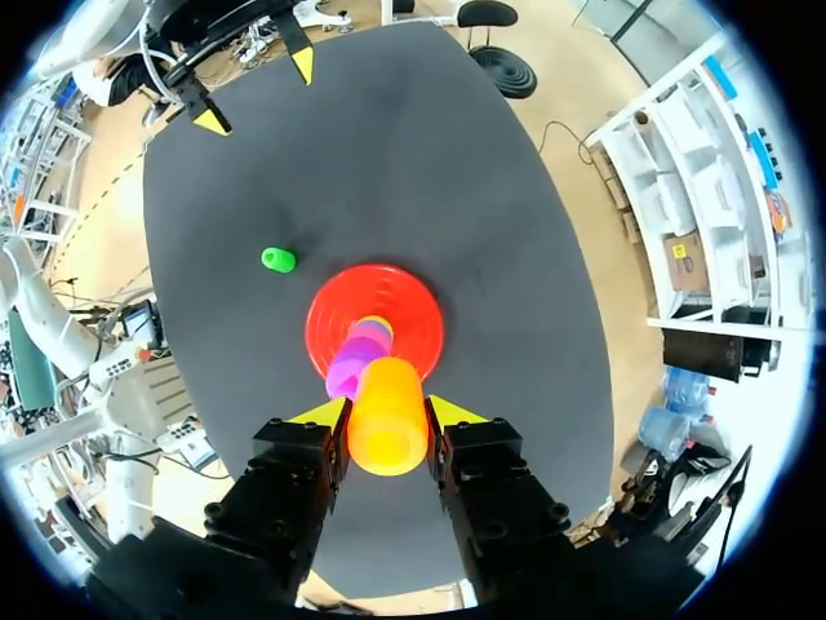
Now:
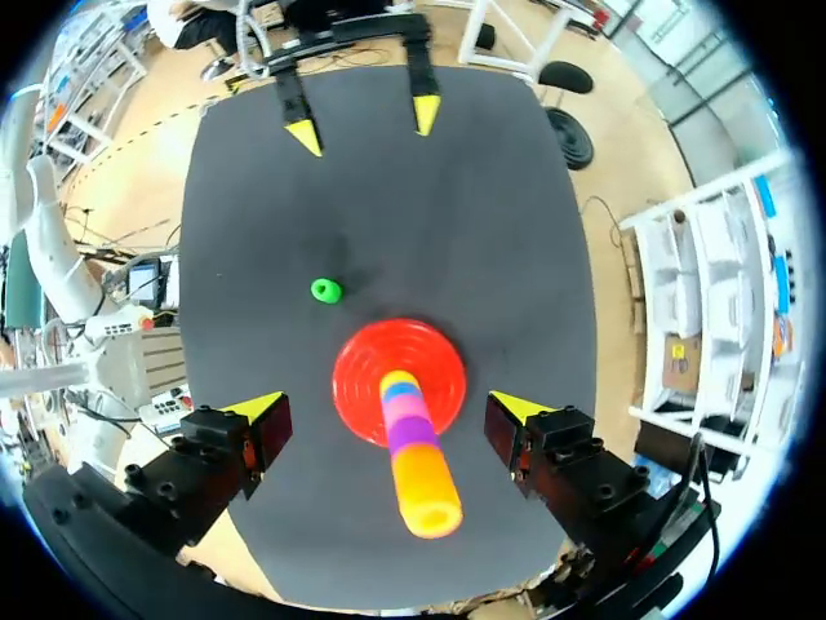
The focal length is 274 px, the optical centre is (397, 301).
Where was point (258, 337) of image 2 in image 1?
[234, 328]
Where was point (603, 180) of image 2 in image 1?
[555, 103]
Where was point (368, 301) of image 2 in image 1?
[322, 259]
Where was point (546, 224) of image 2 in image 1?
[483, 138]
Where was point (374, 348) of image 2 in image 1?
[338, 301]
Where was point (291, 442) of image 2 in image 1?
hidden
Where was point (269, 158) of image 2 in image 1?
[206, 165]
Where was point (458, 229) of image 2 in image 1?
[392, 166]
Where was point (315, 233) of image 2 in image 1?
[259, 214]
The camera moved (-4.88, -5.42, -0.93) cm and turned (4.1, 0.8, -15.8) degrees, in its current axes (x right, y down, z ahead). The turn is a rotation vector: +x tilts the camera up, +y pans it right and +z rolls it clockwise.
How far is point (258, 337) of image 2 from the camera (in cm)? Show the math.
Same point in image 1: (234, 328)
Lens distortion: too large to triangulate
Depth by eye ≈ 34.3 cm
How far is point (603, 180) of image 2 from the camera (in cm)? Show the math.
Same point in image 1: (555, 103)
Lens distortion: too large to triangulate
Depth by eye ≈ 110.7 cm
